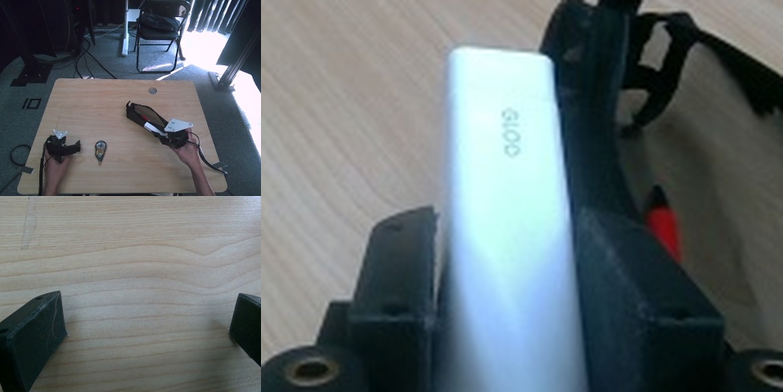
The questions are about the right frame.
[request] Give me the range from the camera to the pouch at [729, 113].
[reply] ~262 mm
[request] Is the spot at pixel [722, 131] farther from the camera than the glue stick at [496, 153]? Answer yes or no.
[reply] yes
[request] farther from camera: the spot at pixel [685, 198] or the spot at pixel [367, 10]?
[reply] the spot at pixel [367, 10]
